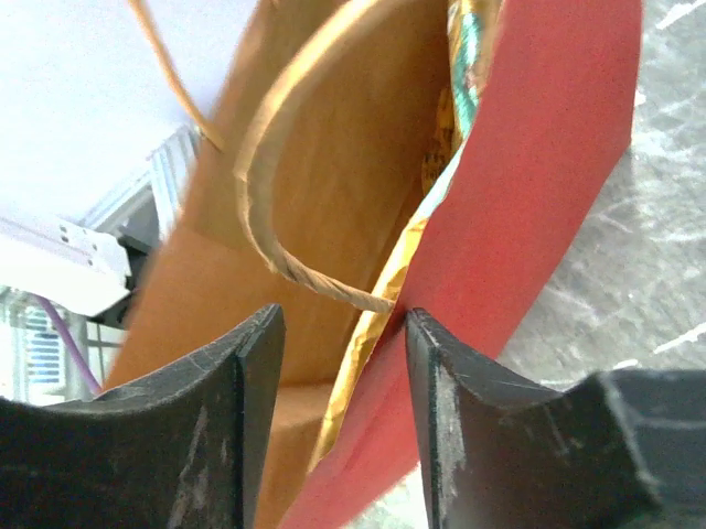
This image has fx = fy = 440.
**Question:** What depth does the camera see the surface at (x=460, y=508) at?
A) 4 centimetres
B) 8 centimetres
C) 2 centimetres
D) 15 centimetres
**Answer:** B) 8 centimetres

**Question:** What depth does the camera see the surface at (x=170, y=171) at?
A) 220 centimetres
B) 64 centimetres
C) 119 centimetres
**Answer:** B) 64 centimetres

**Question:** What depth does the camera see the surface at (x=11, y=236) at?
A) 32 centimetres
B) 17 centimetres
**Answer:** A) 32 centimetres

**Question:** What depth does the camera see the surface at (x=64, y=416) at?
A) 6 centimetres
B) 3 centimetres
C) 4 centimetres
D) 8 centimetres
**Answer:** C) 4 centimetres

**Question:** What depth does the camera see the surface at (x=616, y=223) at?
A) 16 centimetres
B) 34 centimetres
C) 75 centimetres
**Answer:** B) 34 centimetres

